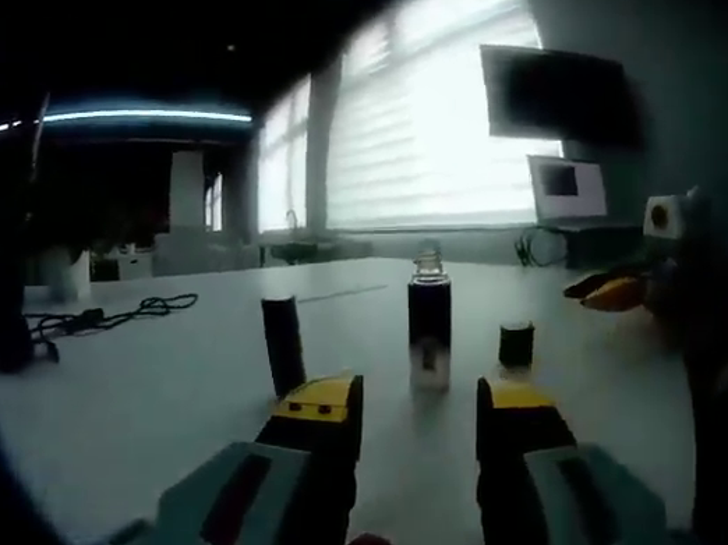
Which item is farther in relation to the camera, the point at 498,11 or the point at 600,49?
the point at 498,11

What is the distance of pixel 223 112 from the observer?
11.611ft

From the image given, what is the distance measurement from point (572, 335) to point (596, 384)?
4.79 inches

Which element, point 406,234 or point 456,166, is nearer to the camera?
point 456,166

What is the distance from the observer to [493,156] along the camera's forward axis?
127.7 centimetres

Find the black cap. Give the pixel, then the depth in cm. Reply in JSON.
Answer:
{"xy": [515, 344], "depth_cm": 23.7}

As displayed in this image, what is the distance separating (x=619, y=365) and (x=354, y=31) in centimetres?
306.0

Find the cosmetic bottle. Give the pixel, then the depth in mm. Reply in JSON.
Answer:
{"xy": [428, 333], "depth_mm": 206}

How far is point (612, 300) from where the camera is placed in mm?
186

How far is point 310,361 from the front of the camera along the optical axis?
29.0cm

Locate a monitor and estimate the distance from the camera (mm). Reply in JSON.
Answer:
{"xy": [564, 96], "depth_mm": 708}

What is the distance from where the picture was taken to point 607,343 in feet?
0.758

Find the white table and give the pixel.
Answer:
[159, 402]

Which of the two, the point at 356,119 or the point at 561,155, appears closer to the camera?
the point at 561,155

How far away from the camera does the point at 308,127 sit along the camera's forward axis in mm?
2782

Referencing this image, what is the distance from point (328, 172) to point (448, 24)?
5.249 feet

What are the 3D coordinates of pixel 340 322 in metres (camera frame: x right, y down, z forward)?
(-0.034, 0.073, 0.426)

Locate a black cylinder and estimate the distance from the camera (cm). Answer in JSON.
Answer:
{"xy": [282, 344], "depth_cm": 21.1}

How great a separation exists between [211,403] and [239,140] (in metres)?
5.480

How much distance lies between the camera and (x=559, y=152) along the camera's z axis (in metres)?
0.978

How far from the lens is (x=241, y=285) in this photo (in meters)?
0.773

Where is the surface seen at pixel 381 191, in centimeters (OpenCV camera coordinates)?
(11.4, -55.8, 198.3)

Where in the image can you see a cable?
[103, 317]
